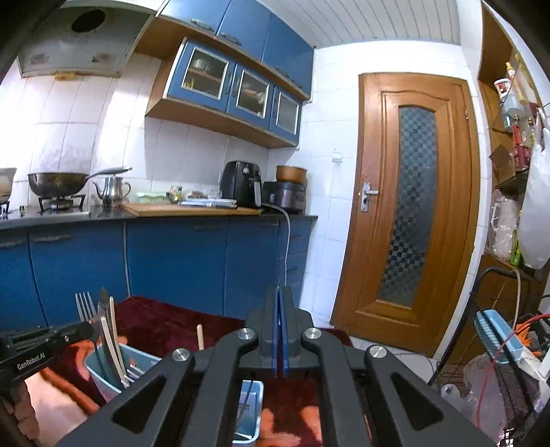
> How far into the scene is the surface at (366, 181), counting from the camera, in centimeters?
118.5cm
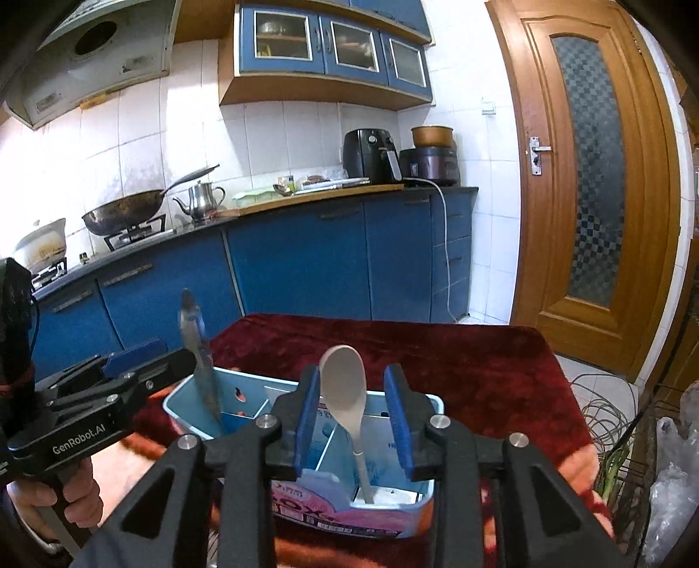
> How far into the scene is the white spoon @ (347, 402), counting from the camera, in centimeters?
15.2cm
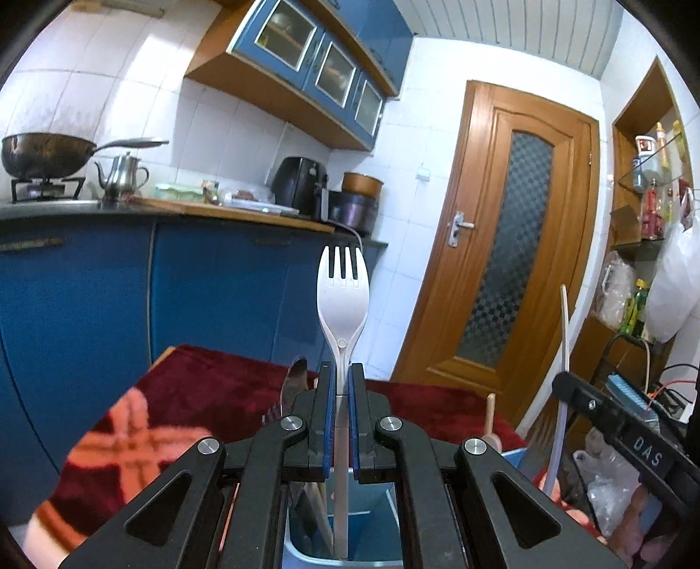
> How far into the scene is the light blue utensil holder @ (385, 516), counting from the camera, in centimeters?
13.1cm
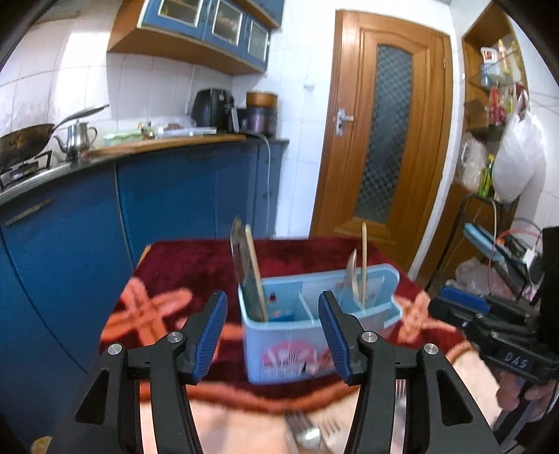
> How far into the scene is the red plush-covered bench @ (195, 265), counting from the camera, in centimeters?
38.5cm
